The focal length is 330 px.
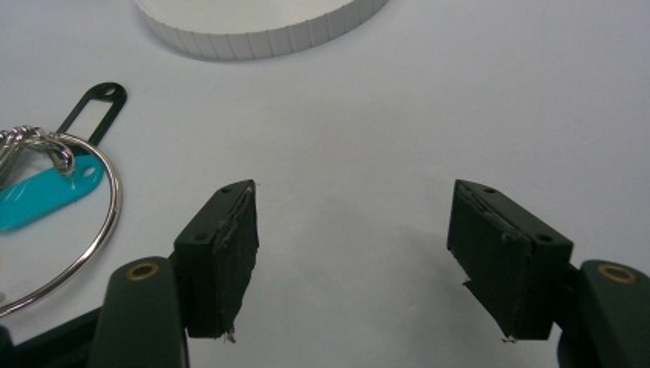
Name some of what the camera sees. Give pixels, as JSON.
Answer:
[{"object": "key ring", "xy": [69, 207]}]

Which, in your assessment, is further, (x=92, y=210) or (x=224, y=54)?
(x=224, y=54)

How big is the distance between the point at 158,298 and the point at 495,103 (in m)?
0.152

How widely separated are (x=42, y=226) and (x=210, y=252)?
0.409 ft

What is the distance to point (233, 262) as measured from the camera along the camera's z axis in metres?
0.074

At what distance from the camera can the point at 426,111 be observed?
0.495 ft

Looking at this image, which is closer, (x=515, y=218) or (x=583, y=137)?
(x=515, y=218)

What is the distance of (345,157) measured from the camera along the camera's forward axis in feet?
0.469

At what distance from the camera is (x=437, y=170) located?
136 mm

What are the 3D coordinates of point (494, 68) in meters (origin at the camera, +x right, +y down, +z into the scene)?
(0.082, -0.056, 0.160)

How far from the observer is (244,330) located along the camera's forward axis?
0.113 metres

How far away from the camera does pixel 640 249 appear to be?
0.375 feet

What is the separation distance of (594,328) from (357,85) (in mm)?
133

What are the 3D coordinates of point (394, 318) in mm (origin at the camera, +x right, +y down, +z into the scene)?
(23, 45, 111)

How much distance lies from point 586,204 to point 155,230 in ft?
0.547

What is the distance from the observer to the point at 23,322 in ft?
0.396

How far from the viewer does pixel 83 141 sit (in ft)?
0.506
